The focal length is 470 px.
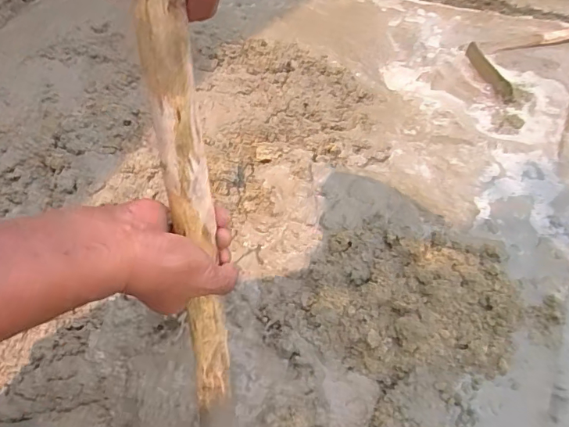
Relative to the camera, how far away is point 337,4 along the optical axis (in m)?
1.463

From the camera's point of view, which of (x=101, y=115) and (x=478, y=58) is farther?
(x=478, y=58)

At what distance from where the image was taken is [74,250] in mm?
305

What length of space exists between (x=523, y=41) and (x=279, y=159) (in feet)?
2.754

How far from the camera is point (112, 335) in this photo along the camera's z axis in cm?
84.7

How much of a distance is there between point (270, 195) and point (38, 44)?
3.143 ft

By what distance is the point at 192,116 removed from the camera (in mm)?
345

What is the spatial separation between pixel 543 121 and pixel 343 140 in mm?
492

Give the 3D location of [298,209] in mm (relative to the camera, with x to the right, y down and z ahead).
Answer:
(26, -8, 909)

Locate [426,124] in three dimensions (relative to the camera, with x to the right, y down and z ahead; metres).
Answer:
(0.340, -0.213, 1.134)

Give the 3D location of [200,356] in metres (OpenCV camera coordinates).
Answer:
(-0.080, 0.136, 0.451)

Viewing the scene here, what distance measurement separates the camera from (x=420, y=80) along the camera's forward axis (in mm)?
1247

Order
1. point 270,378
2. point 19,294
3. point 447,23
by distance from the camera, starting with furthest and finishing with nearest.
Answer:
point 447,23 → point 270,378 → point 19,294

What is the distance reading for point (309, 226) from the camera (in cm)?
89.3

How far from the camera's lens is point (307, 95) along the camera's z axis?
3.661ft

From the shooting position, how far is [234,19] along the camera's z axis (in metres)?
1.353

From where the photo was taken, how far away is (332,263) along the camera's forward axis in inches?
33.27

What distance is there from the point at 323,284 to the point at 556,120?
73.2 cm

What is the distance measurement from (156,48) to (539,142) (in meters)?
1.024

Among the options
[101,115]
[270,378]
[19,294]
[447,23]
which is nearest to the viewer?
[19,294]

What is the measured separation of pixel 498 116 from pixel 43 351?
110.4cm

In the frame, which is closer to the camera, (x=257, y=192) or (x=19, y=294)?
(x=19, y=294)

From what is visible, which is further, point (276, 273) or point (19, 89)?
point (19, 89)
